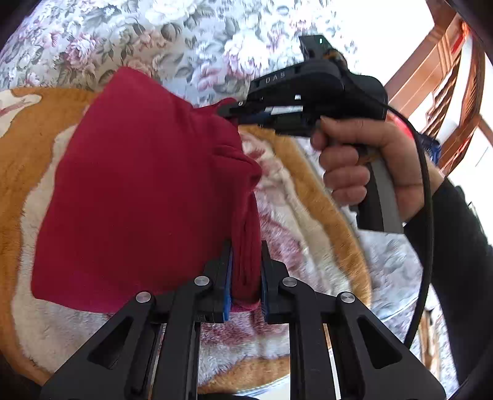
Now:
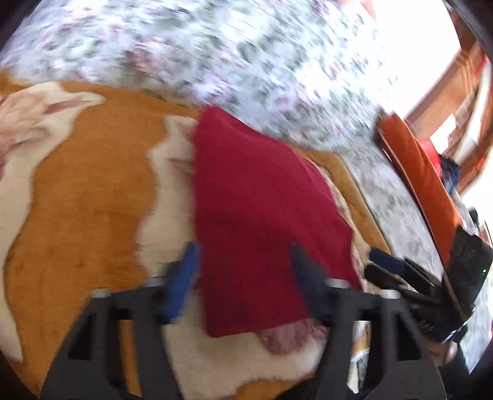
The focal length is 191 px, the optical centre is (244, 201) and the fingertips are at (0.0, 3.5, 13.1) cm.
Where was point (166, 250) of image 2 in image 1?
[39, 215]
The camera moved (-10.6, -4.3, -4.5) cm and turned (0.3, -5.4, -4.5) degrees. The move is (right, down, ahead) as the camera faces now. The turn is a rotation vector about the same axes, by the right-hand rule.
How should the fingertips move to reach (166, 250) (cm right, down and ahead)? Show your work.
Match in image 1: (39, 215)
Lens distortion: too large to triangulate
Estimated depth ≈ 15.4 cm
Right of the camera ≈ -6.8 cm
Down from the camera ≈ 4.3 cm
From the fingertips = (right, down, depth) - fingertips = (-6.8, 4.3, 15.4) - (0.0, 3.5, 13.1) = (-6.8, 0.8, 2.3) cm
Would closing now pinch that exact spot? no
